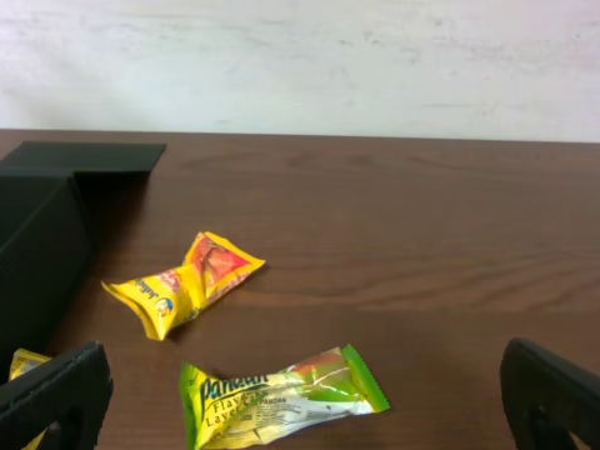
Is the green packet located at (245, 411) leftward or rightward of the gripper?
left
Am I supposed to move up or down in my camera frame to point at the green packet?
down
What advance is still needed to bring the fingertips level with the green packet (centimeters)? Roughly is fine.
9
